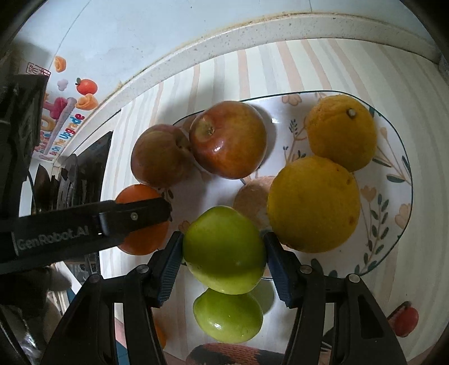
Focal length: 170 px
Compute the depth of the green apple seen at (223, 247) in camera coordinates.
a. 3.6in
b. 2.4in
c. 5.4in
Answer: a
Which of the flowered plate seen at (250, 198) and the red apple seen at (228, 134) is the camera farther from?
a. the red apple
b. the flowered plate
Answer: b
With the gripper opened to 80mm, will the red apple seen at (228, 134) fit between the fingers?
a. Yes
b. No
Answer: a
